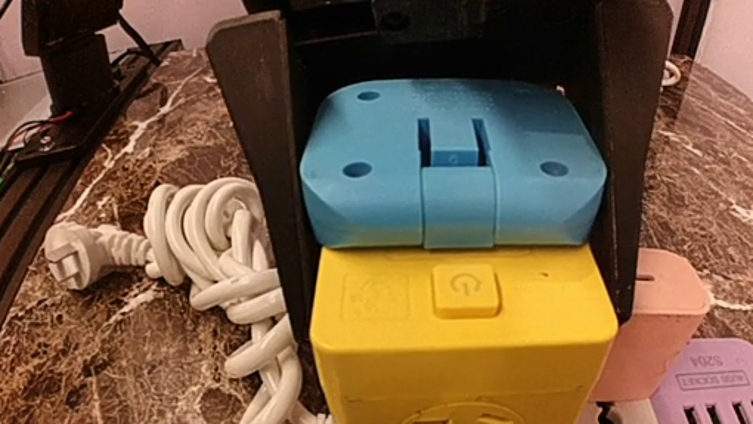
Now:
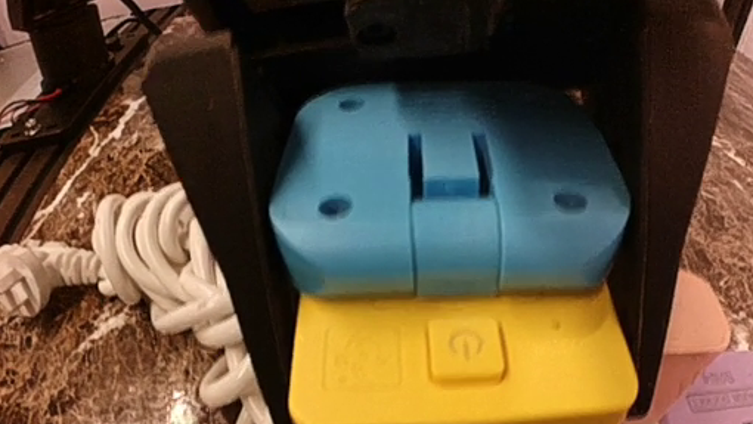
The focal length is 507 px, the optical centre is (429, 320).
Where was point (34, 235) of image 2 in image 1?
hidden
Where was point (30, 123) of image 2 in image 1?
[45, 140]
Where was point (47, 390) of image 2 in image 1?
[80, 357]
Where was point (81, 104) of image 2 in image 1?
[92, 125]
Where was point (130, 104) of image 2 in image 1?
[139, 124]
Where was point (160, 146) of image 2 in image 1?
[173, 158]
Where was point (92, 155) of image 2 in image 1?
[107, 167]
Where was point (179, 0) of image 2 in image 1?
[172, 37]
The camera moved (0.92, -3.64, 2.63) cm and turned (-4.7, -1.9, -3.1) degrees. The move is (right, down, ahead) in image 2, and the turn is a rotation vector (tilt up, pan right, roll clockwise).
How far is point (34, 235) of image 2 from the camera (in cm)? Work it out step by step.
In image 1: hidden, so can't triangulate
Depth by eye ≈ 22.1 cm
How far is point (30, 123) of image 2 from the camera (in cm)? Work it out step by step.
In image 1: (45, 140)
Lens distortion: too large to triangulate
Depth by eye ≈ 26.8 cm
